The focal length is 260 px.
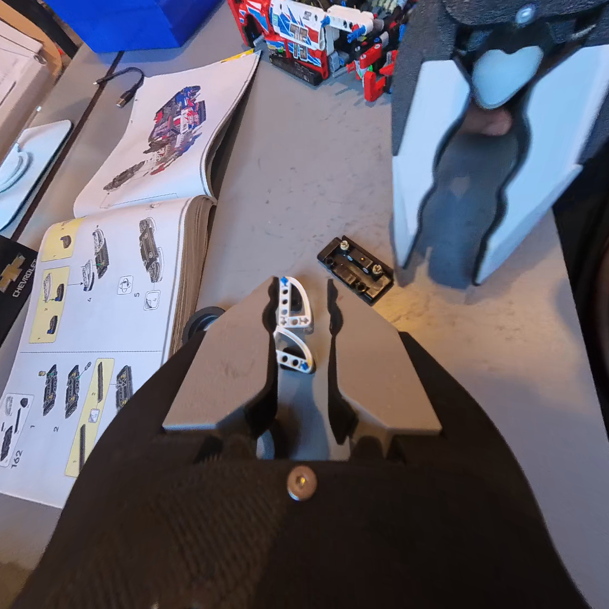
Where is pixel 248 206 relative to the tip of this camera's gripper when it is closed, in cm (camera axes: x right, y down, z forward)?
(-5.4, -8.1, 9.6)

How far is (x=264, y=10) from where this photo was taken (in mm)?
284

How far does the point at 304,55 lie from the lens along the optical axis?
27.9 cm

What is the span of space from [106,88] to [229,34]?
9.46 inches

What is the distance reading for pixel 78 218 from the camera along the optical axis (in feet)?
0.91

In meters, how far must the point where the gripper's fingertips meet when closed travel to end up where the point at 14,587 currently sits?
0.29

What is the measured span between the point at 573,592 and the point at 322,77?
37.8cm

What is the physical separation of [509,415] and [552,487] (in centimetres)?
3.3

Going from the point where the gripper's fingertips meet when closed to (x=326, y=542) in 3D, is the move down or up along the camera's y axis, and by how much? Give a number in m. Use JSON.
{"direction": "down", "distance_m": 0.055}

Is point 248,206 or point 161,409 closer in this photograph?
point 161,409

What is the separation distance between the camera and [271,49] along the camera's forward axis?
30.6 centimetres

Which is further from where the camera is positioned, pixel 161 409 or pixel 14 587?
pixel 14 587

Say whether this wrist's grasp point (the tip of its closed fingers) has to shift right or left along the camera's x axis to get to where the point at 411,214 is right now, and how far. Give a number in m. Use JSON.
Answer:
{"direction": "right", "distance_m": 0.062}

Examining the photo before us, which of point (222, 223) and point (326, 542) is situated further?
point (222, 223)

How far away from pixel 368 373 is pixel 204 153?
0.26 metres

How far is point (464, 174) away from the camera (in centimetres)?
19.5

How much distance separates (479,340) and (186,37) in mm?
607

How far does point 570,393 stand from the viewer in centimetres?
13.3

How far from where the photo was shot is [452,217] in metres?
0.19

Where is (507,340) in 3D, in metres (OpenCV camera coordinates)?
(0.119, 0.021, 0.150)

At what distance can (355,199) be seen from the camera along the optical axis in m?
0.22

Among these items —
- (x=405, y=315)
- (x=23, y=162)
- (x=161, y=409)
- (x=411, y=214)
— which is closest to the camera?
(x=161, y=409)

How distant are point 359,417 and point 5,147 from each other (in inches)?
20.22

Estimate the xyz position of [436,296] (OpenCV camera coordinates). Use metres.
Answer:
(0.088, -0.005, 0.170)

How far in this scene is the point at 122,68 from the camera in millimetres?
457

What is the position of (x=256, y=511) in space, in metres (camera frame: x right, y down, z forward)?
(-0.009, 0.037, 0.046)

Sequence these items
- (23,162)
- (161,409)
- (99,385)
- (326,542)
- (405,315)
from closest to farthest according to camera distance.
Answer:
(326,542), (161,409), (405,315), (99,385), (23,162)
